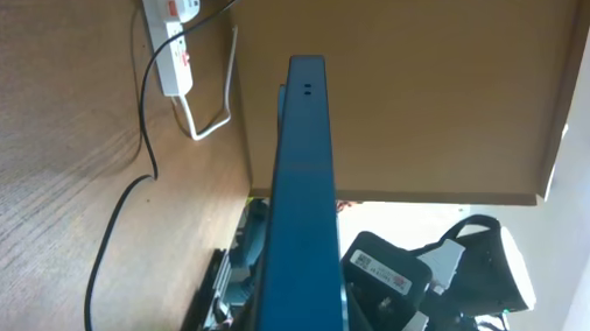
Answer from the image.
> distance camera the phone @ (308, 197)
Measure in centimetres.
Depth: 8.8 centimetres.
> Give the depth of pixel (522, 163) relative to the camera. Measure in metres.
Estimated at 0.932 metres.
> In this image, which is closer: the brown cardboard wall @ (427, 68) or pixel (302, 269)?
Pixel (302, 269) sits closer.
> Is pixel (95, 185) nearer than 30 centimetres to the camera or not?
Nope.
